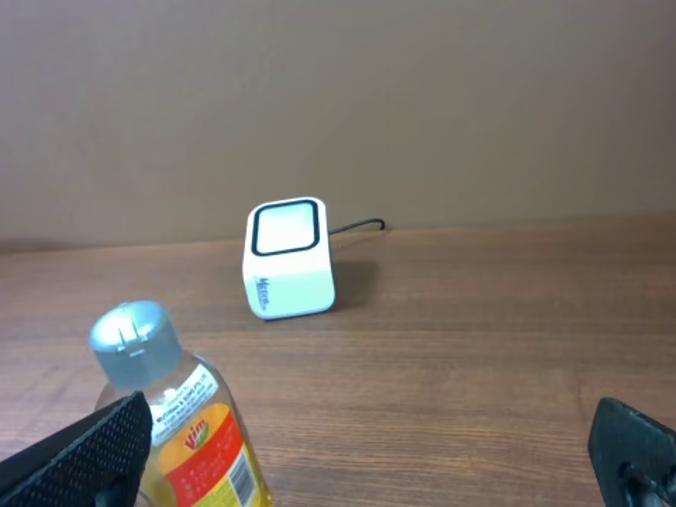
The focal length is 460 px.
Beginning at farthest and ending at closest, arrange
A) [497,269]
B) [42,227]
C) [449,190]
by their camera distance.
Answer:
1. [42,227]
2. [449,190]
3. [497,269]

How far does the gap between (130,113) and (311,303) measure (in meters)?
0.392

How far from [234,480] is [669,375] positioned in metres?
0.310

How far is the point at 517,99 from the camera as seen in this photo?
1.688ft

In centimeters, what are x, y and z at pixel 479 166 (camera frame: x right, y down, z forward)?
(17.9, -10.9, 56.3)

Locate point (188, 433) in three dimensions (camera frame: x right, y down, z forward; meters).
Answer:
(-0.063, 0.076, 0.198)

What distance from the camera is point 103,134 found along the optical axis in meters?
0.666

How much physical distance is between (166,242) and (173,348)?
0.564 m

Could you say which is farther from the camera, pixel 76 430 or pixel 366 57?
pixel 366 57

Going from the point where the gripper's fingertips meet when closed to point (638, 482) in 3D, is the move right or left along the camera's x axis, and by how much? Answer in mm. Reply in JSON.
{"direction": "right", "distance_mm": 46}

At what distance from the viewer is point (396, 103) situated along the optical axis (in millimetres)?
550

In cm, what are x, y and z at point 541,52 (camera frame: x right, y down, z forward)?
(22.5, -22.2, 48.7)

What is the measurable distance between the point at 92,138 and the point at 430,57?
1.592 ft

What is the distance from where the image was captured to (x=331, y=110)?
1.882ft

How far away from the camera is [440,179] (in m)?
0.583

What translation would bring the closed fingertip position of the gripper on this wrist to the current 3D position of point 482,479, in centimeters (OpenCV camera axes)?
(8.3, 10.5, 18.1)

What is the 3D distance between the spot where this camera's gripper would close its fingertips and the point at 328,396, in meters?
0.281

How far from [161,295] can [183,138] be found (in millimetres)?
219

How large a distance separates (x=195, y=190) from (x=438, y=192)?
34.8 cm

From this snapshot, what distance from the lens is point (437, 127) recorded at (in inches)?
21.74

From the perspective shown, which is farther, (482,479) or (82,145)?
(82,145)

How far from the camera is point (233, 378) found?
1.330 ft

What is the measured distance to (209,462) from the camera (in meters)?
0.208

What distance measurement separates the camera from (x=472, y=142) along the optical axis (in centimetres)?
55.1

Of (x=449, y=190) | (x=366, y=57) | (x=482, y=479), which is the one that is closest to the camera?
(x=482, y=479)

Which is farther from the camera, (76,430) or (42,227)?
(42,227)

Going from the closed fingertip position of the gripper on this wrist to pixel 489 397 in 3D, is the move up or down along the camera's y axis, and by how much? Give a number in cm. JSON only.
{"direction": "down", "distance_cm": 7.3}
